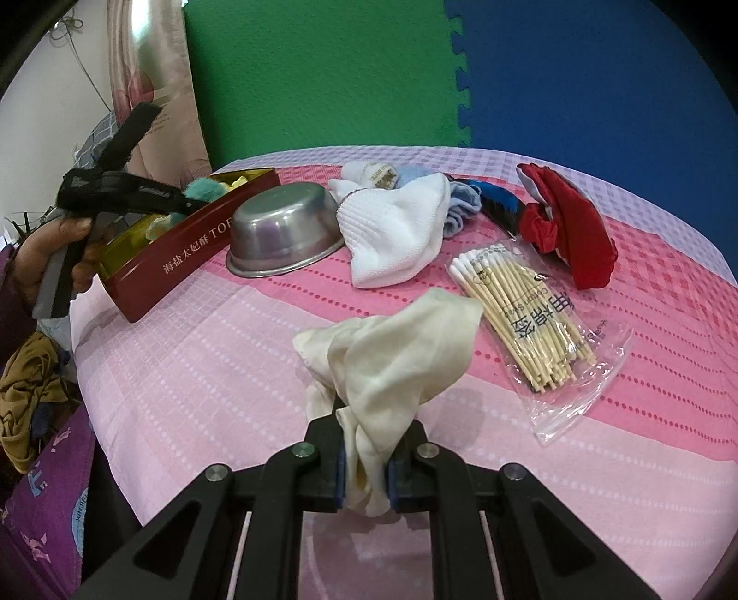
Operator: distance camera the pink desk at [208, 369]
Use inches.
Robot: 6.0 inches
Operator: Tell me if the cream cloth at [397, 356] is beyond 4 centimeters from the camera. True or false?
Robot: true
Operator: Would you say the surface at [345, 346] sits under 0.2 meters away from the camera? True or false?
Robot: true
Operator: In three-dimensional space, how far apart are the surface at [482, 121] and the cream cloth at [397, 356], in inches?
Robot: 20.3 inches
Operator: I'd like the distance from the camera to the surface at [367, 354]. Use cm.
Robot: 8.0 centimeters
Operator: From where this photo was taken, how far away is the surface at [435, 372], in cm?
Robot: 7.6 centimeters
